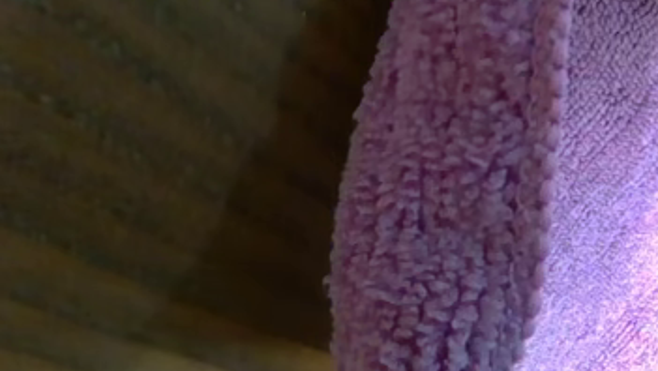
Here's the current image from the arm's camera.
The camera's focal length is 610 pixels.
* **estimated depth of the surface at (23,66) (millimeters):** 67
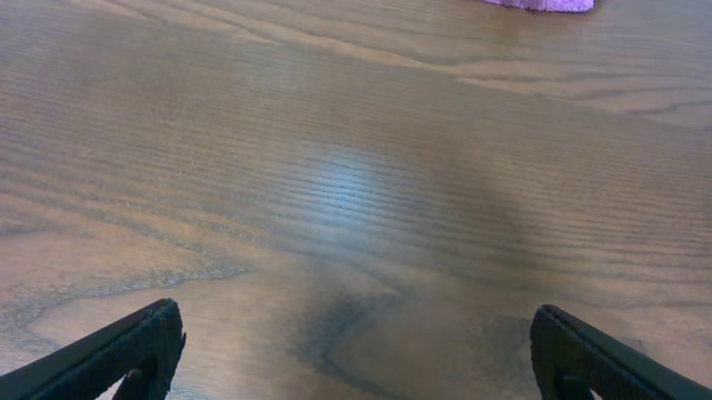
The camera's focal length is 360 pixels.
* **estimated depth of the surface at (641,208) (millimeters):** 241
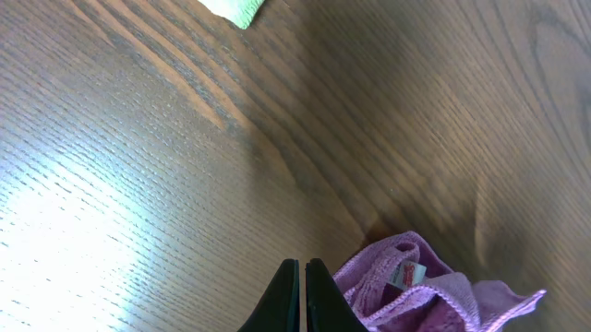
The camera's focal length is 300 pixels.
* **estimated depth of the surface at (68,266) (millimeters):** 171
